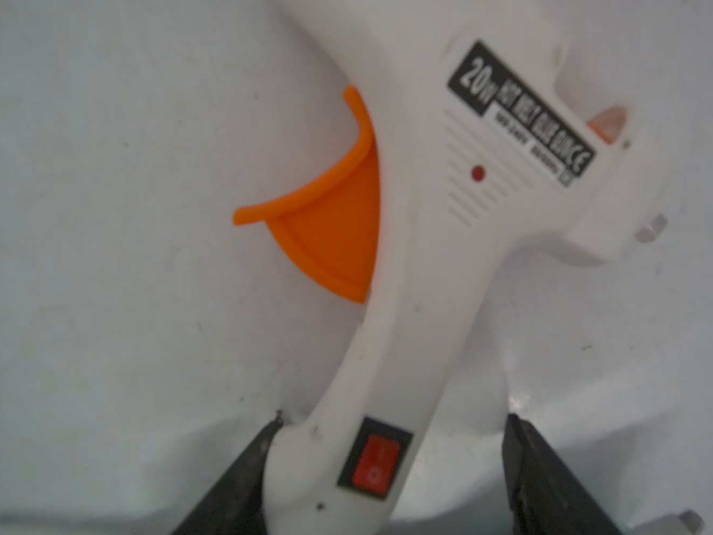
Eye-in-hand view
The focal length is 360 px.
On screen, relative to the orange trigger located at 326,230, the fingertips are lower.
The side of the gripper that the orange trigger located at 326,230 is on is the left.
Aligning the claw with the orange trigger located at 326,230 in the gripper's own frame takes 17 millimetres left and 54 millimetres up.
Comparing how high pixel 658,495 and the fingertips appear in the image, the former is lower.
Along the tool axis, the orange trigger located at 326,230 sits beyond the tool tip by 8 millimetres.
